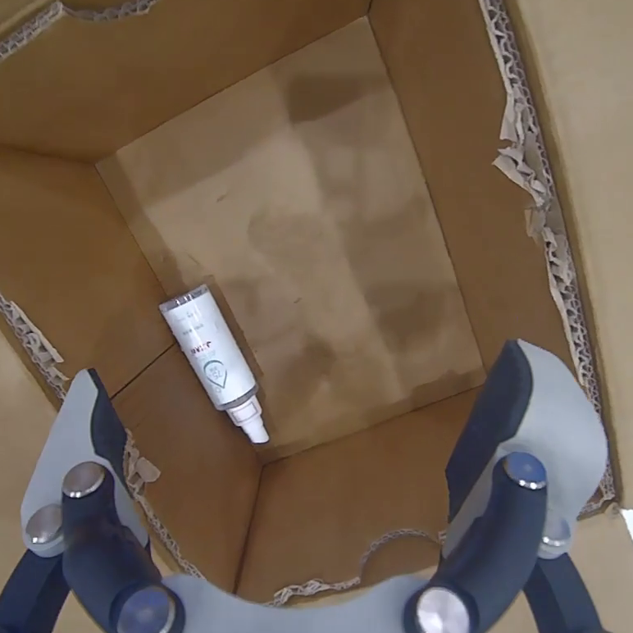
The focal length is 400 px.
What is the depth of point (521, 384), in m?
0.09
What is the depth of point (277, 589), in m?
0.24
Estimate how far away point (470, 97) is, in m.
0.17
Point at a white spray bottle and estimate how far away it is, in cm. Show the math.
Pixel: (214, 359)
Edge pixels: (182, 295), (264, 443)
Size in the image = √((264 − 182)² + (443 − 295)²) = 169 px
Real size ≈ 14.0 cm
Depth = focal length × real size ÷ size in the image = 400 × 14.0 ÷ 169 = 33.1 cm
